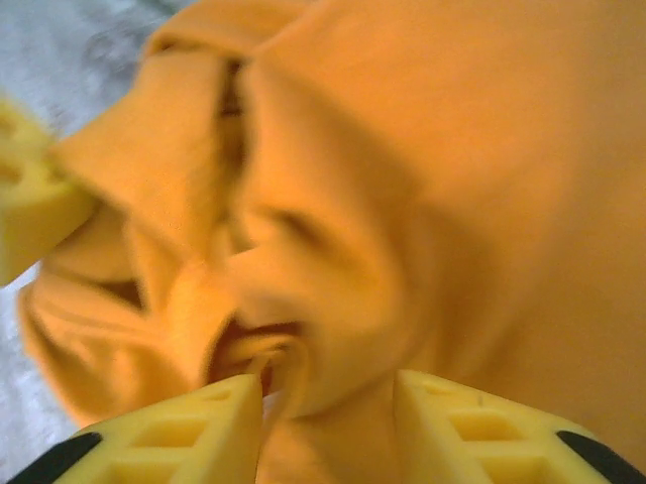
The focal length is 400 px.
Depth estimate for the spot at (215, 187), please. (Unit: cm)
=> About 12.2 centimetres from the camera.
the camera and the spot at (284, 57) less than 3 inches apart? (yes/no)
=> no
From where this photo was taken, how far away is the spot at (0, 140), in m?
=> Roughly 0.107 metres.
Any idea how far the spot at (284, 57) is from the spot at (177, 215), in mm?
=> approx 60 millimetres
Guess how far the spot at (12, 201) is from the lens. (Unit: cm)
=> I'd say 9.8 centimetres.
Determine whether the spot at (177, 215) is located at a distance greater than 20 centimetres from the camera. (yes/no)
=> no
